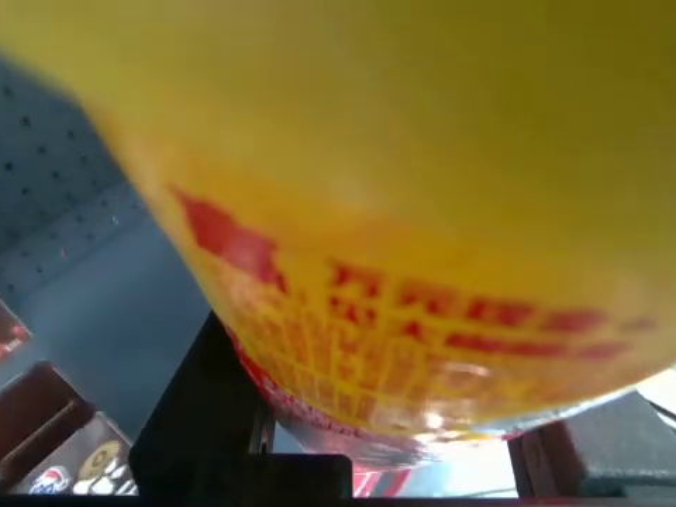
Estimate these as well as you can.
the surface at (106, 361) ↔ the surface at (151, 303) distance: 5.9 cm
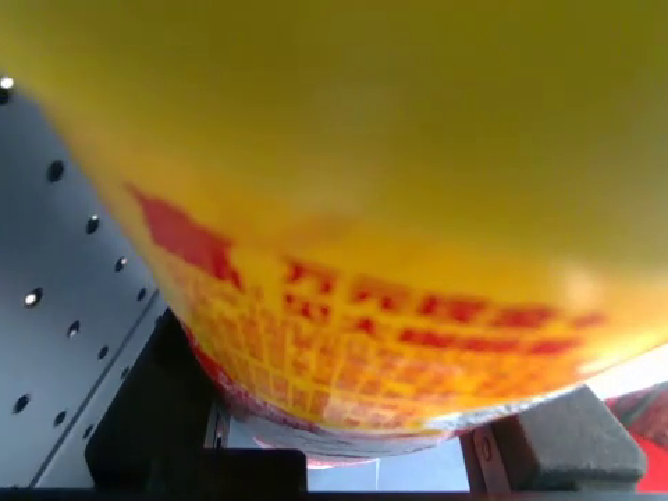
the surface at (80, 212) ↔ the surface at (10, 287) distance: 2.5 cm
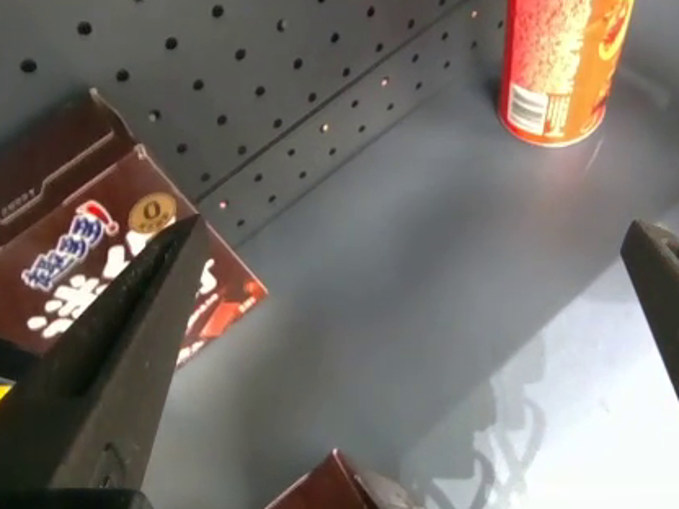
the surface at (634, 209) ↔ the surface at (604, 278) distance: 4.8 cm
